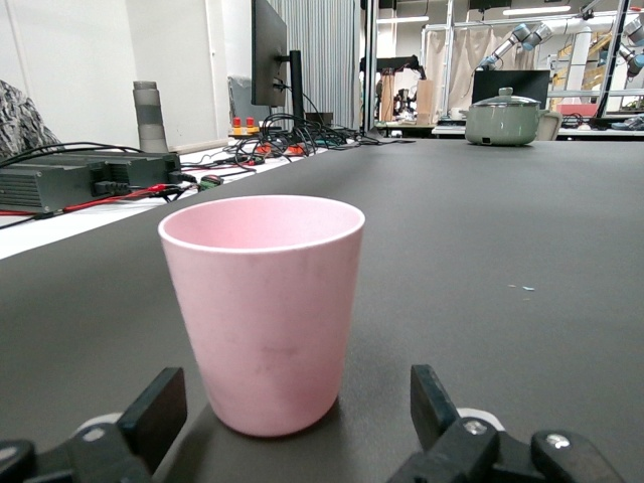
Q: how much do we translate the arm in the plane at right angles to the fingers to target the cup
Answer in mm. Use a full sentence.
A: Move 8 mm left and 48 mm up to align with the cup.
